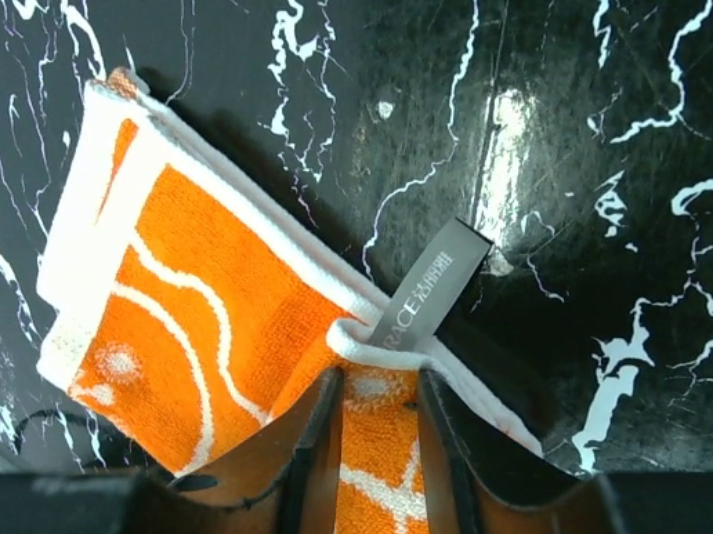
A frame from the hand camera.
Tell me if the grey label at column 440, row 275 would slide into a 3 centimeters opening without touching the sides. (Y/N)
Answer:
Y
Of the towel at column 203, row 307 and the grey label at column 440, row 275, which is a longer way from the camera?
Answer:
towel
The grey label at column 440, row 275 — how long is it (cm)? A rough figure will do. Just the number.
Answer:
4
